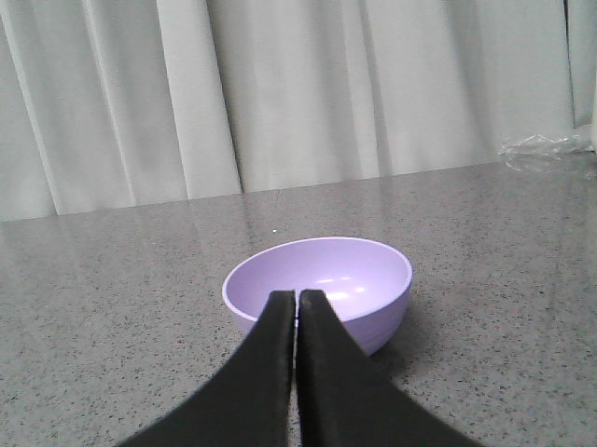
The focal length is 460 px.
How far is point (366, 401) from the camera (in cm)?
7.1
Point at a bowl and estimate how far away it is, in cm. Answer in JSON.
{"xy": [364, 275], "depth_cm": 36.9}
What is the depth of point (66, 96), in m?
0.757
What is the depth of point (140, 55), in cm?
73.8
